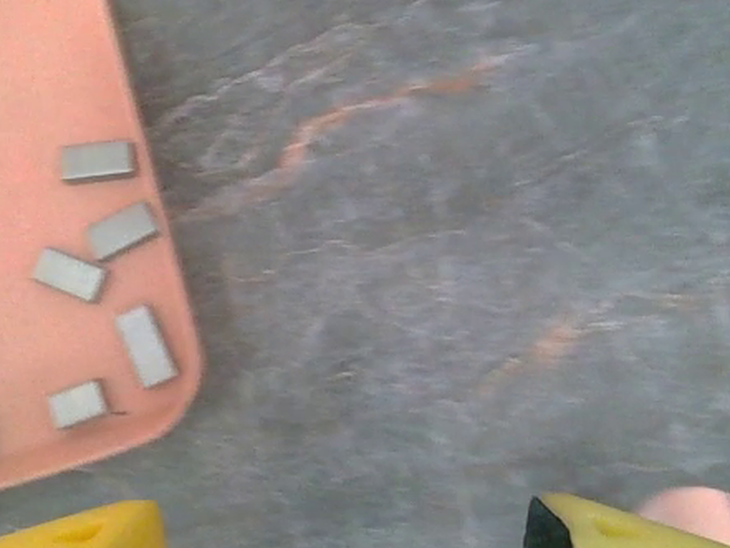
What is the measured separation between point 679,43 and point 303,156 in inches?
5.67

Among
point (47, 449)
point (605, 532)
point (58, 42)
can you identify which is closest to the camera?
point (605, 532)

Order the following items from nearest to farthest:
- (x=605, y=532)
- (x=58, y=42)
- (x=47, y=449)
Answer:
(x=605, y=532) < (x=47, y=449) < (x=58, y=42)

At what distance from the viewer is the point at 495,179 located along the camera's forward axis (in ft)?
0.77

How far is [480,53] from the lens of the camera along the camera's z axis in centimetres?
24.2

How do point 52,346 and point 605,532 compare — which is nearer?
point 605,532

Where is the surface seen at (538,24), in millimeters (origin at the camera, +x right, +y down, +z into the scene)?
(64, -92, 244)

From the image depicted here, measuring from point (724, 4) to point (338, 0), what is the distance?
0.14 metres

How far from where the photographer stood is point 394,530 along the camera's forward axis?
0.718 ft

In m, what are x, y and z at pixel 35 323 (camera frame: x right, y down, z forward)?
(-0.115, 0.017, 0.221)

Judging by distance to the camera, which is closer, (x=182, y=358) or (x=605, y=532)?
(x=605, y=532)

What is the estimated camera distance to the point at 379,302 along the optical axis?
229 millimetres

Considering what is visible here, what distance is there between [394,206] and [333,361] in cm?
5.9

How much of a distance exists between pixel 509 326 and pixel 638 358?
0.05m

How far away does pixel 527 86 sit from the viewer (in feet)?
0.79

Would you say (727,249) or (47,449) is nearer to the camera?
(47,449)

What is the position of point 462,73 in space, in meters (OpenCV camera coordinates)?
(0.035, -0.073, 0.241)

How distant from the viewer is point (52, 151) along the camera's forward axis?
229 millimetres

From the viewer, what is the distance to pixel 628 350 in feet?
0.75

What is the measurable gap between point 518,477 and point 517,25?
16.2cm

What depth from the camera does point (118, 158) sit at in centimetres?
22.7

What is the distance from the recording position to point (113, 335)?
22.2 centimetres

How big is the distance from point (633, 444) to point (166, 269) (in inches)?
6.78
